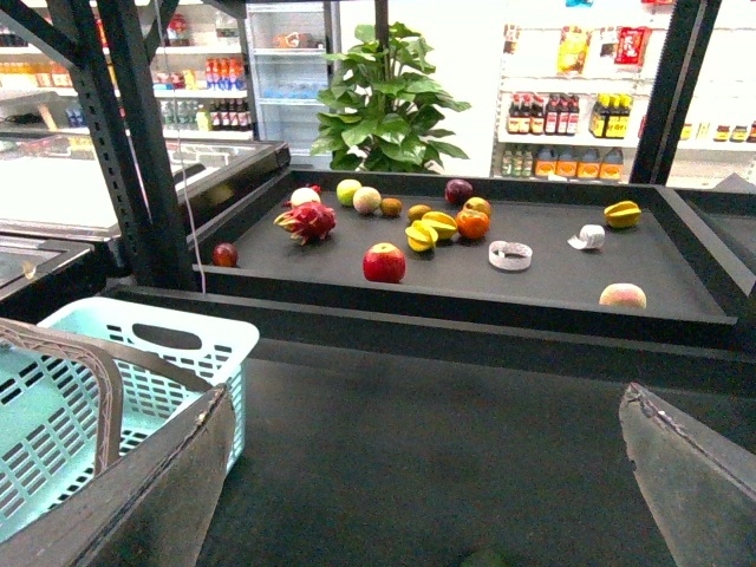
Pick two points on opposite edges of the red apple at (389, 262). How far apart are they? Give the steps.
Physical size ≈ 9.2 cm
Edges: (363, 262), (405, 262)
Apparent size = 405 − 363 = 42 px
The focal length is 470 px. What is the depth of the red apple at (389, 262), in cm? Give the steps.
Depth = focal length × physical size / apparent size = 470 × 9.2 / 42 = 103.0 cm
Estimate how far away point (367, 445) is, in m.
0.641
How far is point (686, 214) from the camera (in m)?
1.191
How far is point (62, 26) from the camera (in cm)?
71.9
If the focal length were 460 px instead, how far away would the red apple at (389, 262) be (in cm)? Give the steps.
Depth = focal length × physical size / apparent size = 460 × 9.2 / 42 = 100.8 cm
